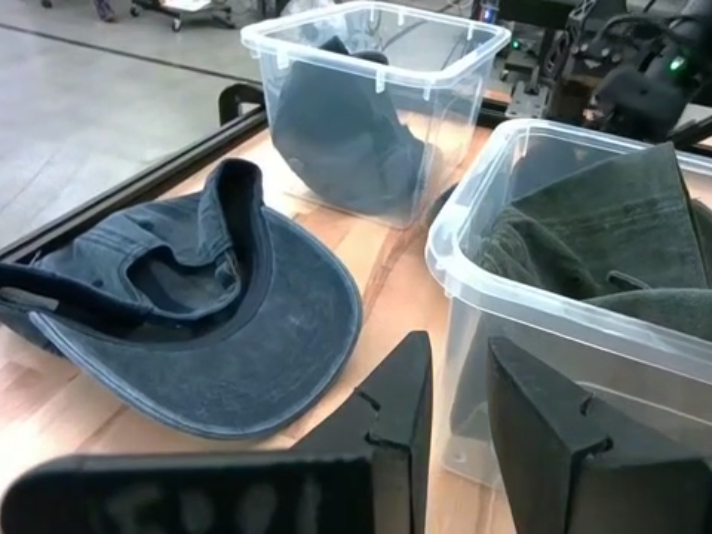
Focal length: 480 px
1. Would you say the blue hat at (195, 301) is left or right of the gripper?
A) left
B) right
A
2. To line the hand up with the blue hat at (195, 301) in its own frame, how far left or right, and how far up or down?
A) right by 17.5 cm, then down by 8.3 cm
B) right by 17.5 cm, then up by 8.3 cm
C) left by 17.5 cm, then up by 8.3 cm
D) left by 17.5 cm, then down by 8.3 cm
D
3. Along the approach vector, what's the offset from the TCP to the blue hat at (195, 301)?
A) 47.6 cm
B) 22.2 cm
B
